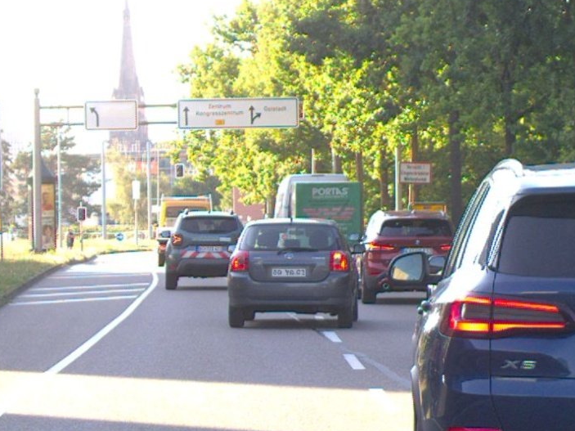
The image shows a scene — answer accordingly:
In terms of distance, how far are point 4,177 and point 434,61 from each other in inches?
453

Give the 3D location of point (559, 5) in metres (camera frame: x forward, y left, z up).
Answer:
(48.66, -4.71, 3.62)

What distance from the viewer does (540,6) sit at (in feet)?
170

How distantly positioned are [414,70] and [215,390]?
48660mm

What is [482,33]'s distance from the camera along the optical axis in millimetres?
60346

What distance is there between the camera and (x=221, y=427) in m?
20.2

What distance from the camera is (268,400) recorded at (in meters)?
23.1

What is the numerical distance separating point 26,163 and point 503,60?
11.3 metres

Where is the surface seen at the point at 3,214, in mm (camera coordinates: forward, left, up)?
(75111, 7621, 17)

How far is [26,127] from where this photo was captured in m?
63.8

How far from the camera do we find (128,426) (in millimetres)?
20171

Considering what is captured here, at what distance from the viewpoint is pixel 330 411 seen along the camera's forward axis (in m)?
21.7

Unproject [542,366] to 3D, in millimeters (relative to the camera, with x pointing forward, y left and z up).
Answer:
(10740, -975, -576)

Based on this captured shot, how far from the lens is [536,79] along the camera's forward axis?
61521 mm

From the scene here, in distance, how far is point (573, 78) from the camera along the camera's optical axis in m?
62.8
